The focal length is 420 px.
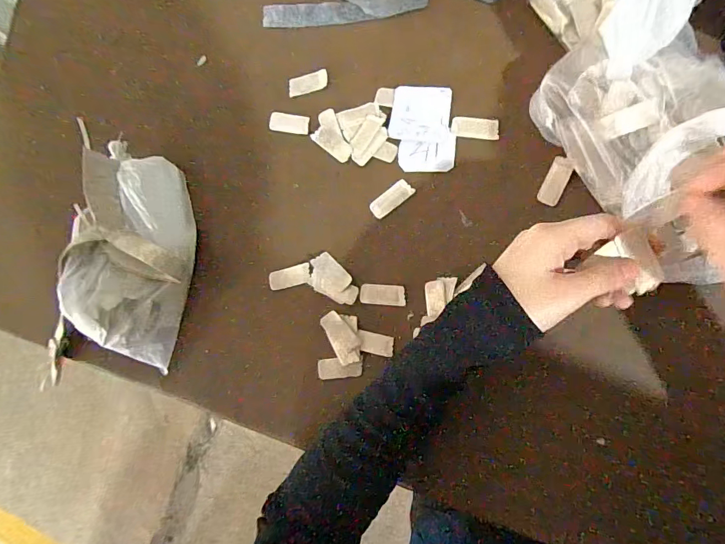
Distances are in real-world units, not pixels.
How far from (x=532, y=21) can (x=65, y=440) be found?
1624 mm

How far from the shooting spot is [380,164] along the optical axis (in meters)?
0.39

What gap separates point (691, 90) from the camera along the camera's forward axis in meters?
0.26

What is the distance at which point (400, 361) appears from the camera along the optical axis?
0.37 metres

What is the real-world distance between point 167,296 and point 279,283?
10.6 centimetres

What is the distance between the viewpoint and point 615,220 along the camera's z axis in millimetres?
254

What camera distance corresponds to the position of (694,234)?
8.19 inches

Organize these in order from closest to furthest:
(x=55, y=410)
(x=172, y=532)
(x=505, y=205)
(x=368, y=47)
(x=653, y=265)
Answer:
(x=653, y=265) → (x=505, y=205) → (x=368, y=47) → (x=172, y=532) → (x=55, y=410)

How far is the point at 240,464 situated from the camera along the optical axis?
1213 millimetres

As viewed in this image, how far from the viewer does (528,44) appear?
35.1 centimetres

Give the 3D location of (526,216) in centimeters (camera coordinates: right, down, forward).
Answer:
(14.0, -4.8, 34.6)

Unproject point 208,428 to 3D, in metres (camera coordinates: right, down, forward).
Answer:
(-0.422, 0.436, 1.205)

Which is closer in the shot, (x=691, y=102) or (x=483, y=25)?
(x=691, y=102)

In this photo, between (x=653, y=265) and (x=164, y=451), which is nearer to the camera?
(x=653, y=265)

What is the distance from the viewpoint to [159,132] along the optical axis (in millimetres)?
434

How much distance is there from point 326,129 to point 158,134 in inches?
6.69

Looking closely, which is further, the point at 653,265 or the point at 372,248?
the point at 372,248

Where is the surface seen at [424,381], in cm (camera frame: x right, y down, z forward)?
(5.6, 9.8, 37.0)

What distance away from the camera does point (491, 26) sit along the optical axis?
361 mm

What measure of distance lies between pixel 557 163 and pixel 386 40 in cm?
19.3

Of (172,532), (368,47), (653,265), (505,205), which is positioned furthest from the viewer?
(172,532)

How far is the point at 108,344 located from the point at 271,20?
349mm

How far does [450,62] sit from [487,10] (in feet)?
0.18
